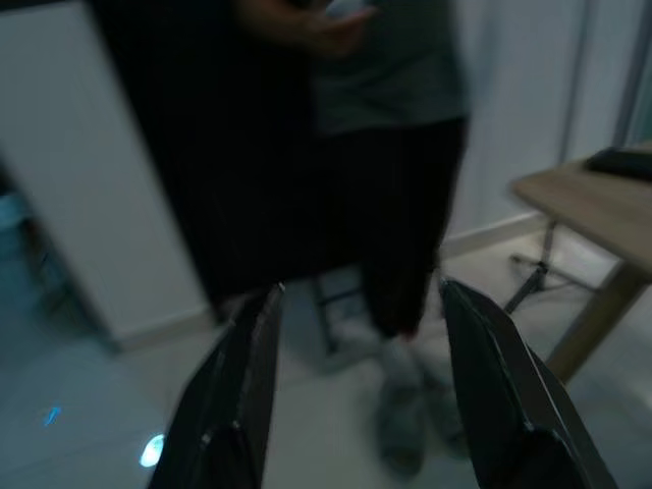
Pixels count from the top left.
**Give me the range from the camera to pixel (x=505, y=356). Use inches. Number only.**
3.0

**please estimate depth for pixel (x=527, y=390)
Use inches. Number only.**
2.8

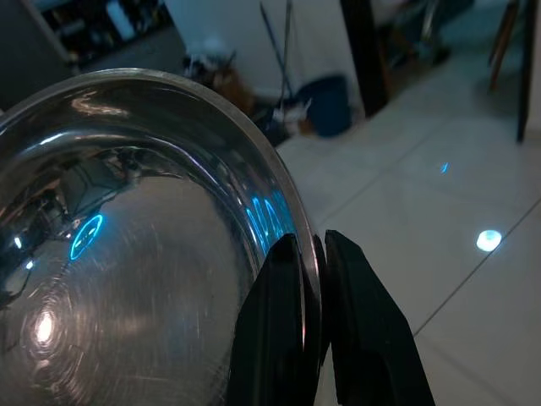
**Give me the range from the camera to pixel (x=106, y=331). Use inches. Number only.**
5.1

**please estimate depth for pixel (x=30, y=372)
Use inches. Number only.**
5.2

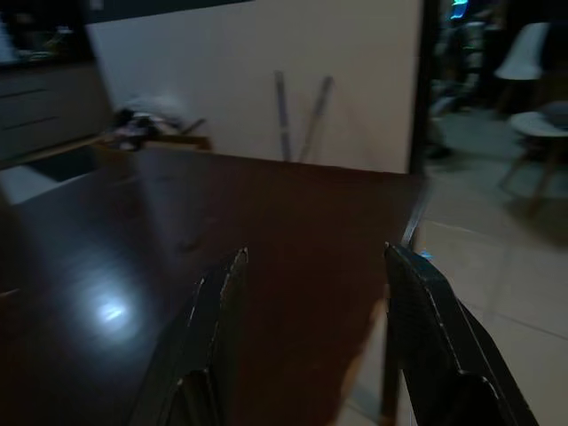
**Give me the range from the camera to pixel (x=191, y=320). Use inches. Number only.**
3.0

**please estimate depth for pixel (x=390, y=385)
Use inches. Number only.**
30.3

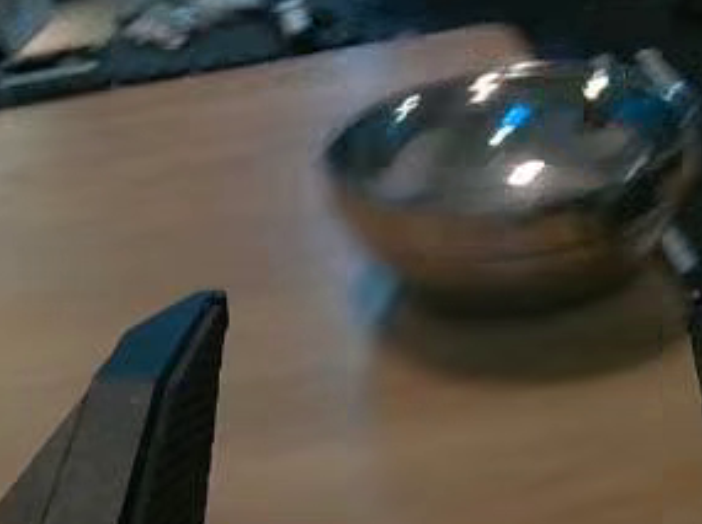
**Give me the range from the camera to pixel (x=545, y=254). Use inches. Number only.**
15.6

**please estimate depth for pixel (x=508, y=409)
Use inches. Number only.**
15.0

